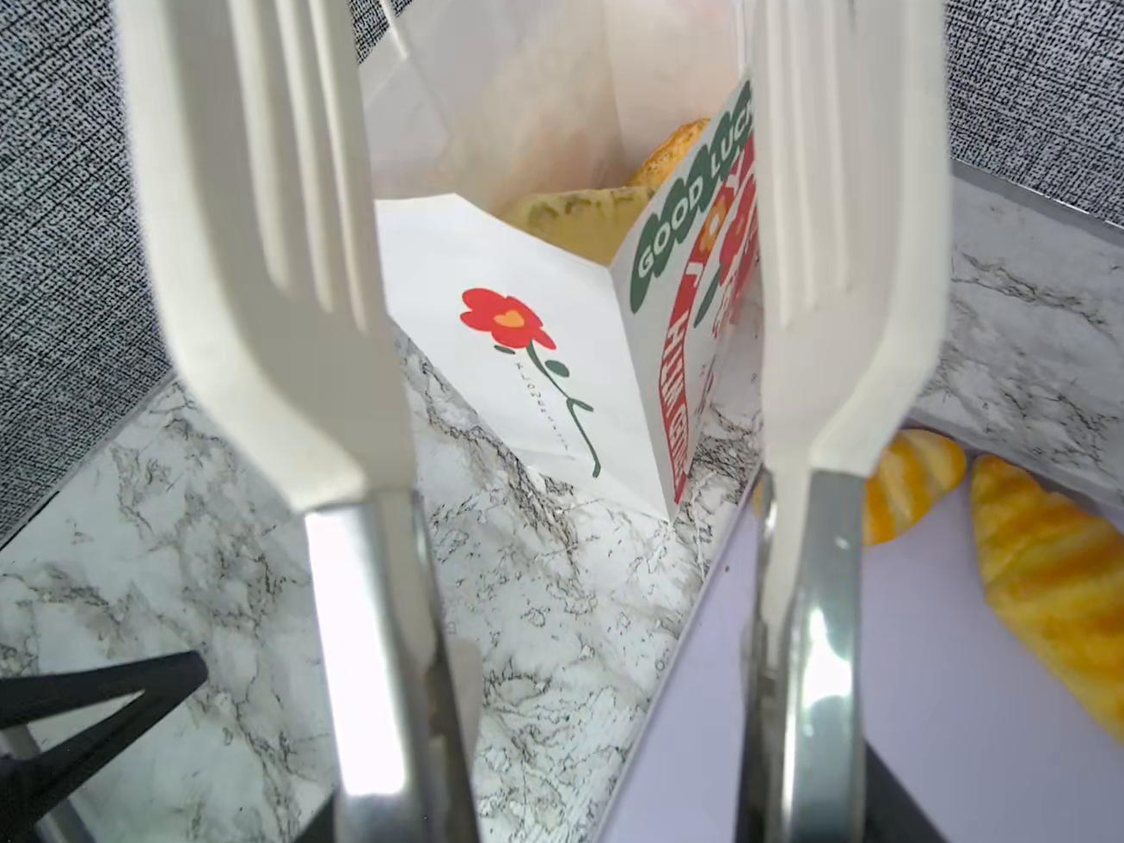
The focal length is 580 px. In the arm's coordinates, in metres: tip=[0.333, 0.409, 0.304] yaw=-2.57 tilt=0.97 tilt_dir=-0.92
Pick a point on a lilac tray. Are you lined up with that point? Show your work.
Lilac tray: pixel (1080, 822)
Where the gripper would land, going straight down: (672, 701)
Offset right in the image ~ 0.206 m
Offset up in the image ~ -0.053 m
Image right, in the arm's axes = (cos(yaw), sin(yaw)) = (cos(-2.57), sin(-2.57)) = (-0.841, -0.541)
Image up, in the arm's axes = (-sin(yaw), cos(yaw)) = (0.541, -0.841)
Move = offset right * image right + offset up * image up = 0.206 * (-0.841, -0.541) + (-0.053) * (0.541, -0.841) = (-0.202, -0.067) m
Target = tip + move = (0.333, 0.409) + (-0.202, -0.067) = (0.131, 0.342) m
Distance to move = sqrt((-0.202)**2 + (-0.067)**2) = 0.213 m
Lined up (within 0.02 m)? 0.213 >= 0.02, so no
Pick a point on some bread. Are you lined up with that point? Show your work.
Bread: pixel (919, 467)
Where the gripper would land, going straight down: (672, 701)
Offset right in the image ~ 0.155 m
Offset up in the image ~ 0.113 m
Image right, in the arm's axes = (cos(yaw), sin(yaw)) = (cos(-2.57), sin(-2.57)) = (-0.841, -0.541)
Image up, in the arm's axes = (-sin(yaw), cos(yaw)) = (0.541, -0.841)
Move = offset right * image right + offset up * image up = 0.155 * (-0.841, -0.541) + 0.113 * (0.541, -0.841) = (-0.069, -0.179) m
Target = tip + move = (0.333, 0.409) + (-0.069, -0.179) = (0.264, 0.230) m
Distance to move = sqrt((-0.069)**2 + (-0.179)**2) = 0.192 m
Lined up (within 0.02 m)? 0.192 >= 0.02, so no
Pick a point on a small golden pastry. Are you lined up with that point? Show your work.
Small golden pastry: pixel (1063, 578)
Where the gripper would land, going straight down: (672, 701)
Offset right in the image ~ 0.208 m
Offset up in the image ~ 0.050 m
Image right, in the arm's axes = (cos(yaw), sin(yaw)) = (cos(-2.57), sin(-2.57)) = (-0.841, -0.541)
Image up, in the arm's axes = (-sin(yaw), cos(yaw)) = (0.541, -0.841)
Move = offset right * image right + offset up * image up = 0.208 * (-0.841, -0.541) + 0.050 * (0.541, -0.841) = (-0.148, -0.155) m
Target = tip + move = (0.333, 0.409) + (-0.148, -0.155) = (0.185, 0.254) m
Distance to move = sqrt((-0.148)**2 + (-0.155)**2) = 0.214 m
Lined up (within 0.02 m)? 0.214 >= 0.02, so no
